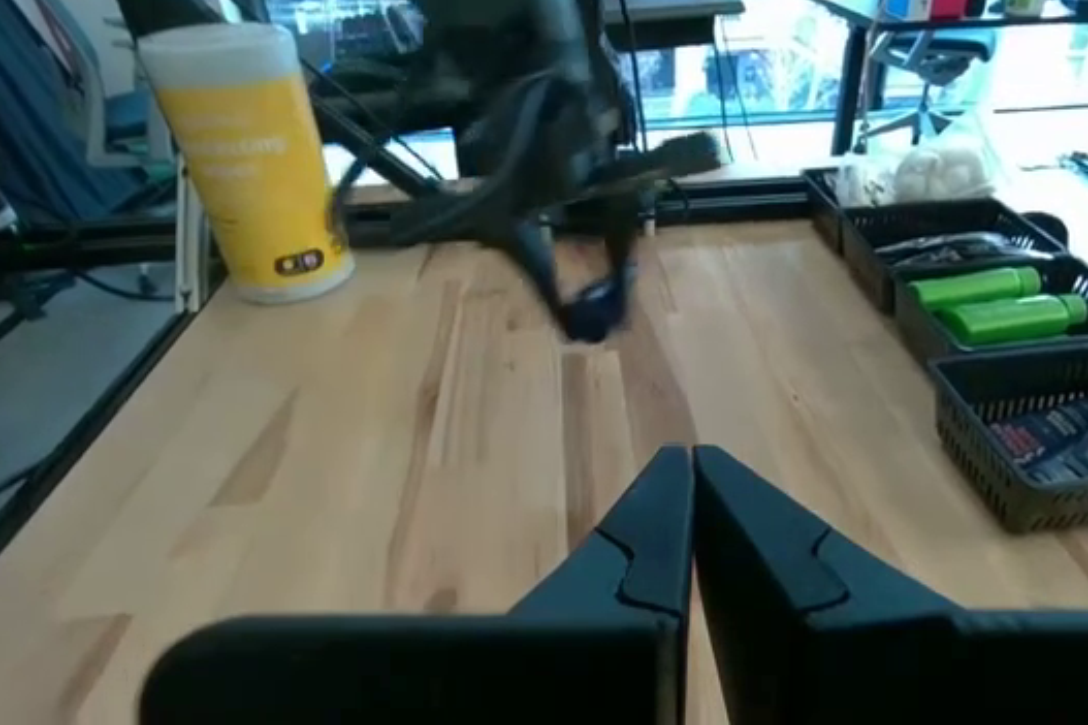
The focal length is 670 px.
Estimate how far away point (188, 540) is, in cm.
37.5
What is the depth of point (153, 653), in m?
0.32
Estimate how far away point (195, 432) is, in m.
0.45
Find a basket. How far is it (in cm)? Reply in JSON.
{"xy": [1049, 372], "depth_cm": 42.5}
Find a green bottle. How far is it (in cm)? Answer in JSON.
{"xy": [1008, 321], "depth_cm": 46.0}
